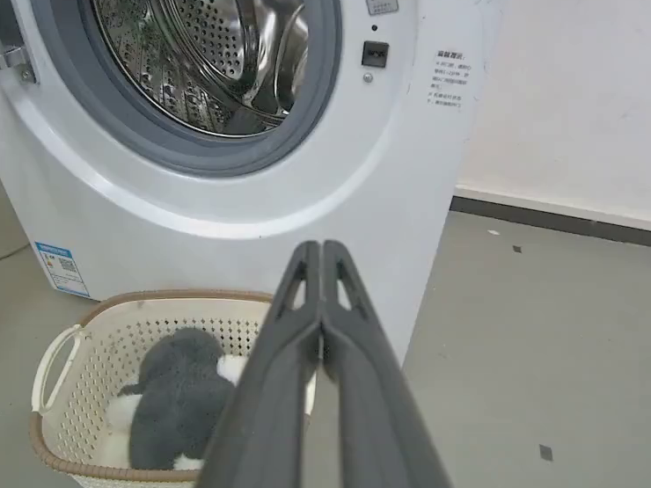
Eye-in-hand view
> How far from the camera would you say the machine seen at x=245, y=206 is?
The estimated depth of the machine seen at x=245, y=206 from the camera is 54.0 cm.
